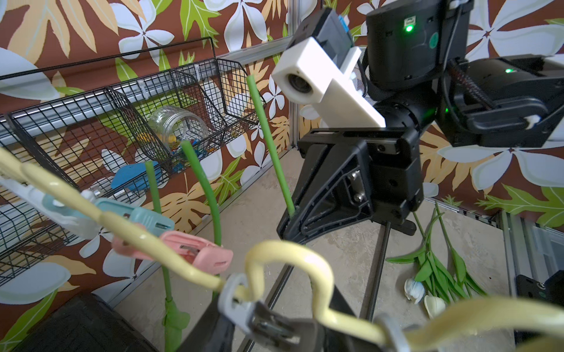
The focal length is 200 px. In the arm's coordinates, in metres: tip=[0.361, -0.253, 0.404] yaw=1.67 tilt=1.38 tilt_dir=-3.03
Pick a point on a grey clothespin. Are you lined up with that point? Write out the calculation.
Grey clothespin: at (243, 308)
Going straight down, the gripper lands: below the image
Offset right in the image ≈ -0.013 m
Offset up in the image ≈ -0.015 m, after correcting for the viewing angle (in raw pixels, the point is above the landing spot)
Image right, in the arm's axes = (cos(yaw), sin(yaw)) = (cos(1.67), sin(1.67)) = (-0.099, 0.995)
Image up, in the arm's axes = (-sin(yaw), cos(yaw)) = (-0.995, -0.099)
Move = offset right × image right + offset up × image up = -0.013 × (-0.099, 0.995) + (-0.015) × (-0.995, -0.099) = (0.016, -0.011) m
Target = tip + move = (0.361, -0.253) + (0.016, -0.011) = (0.377, -0.264) m
Length of the move = √(0.016² + (-0.011)²) = 0.019 m
Lined up (within 0.02 m)? 0.019 < 0.02, so yes
